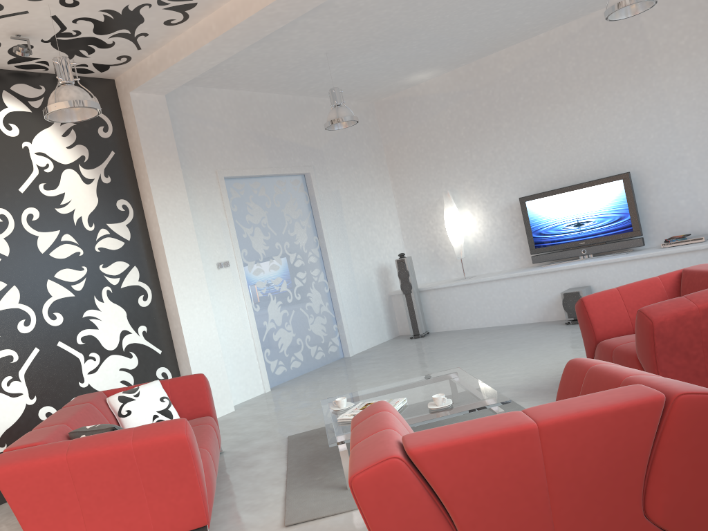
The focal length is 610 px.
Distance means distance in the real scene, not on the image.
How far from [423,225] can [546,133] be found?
7.34 ft

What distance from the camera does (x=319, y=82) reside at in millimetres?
7677

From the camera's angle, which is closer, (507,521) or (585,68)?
(507,521)

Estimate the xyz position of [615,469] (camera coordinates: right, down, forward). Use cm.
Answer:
(78, 61, 182)

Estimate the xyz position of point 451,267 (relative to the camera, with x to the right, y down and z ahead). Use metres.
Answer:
(1.43, 0.04, 8.95)

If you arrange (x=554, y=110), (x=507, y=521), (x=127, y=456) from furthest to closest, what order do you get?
(x=554, y=110)
(x=127, y=456)
(x=507, y=521)

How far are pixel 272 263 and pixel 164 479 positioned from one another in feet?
14.6

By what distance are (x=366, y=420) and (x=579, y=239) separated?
5.85 meters

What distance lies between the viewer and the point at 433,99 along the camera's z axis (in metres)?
8.72

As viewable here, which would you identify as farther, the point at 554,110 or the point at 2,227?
the point at 554,110

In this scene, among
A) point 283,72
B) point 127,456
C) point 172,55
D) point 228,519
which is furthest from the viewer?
point 283,72

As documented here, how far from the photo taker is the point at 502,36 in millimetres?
7425

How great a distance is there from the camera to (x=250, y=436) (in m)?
5.17

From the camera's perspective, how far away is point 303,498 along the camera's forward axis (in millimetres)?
3516

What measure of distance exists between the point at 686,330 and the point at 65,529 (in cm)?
339

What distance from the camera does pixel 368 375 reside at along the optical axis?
664 cm

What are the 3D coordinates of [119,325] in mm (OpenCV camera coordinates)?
(-2178, 557, 5706)

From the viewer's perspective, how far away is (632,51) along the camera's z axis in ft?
23.1

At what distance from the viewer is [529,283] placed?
7.60 meters

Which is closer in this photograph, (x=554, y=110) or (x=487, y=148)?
(x=554, y=110)

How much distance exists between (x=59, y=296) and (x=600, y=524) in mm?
4815

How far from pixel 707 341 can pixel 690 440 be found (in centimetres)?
184

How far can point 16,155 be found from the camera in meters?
5.23
